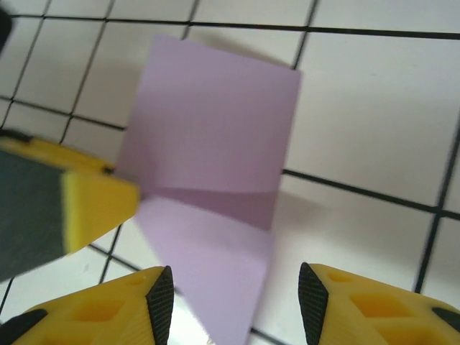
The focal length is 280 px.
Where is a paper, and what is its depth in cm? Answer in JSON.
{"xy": [215, 136], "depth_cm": 19.0}
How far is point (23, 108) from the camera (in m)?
0.299
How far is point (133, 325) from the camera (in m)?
0.061
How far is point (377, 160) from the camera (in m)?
0.164
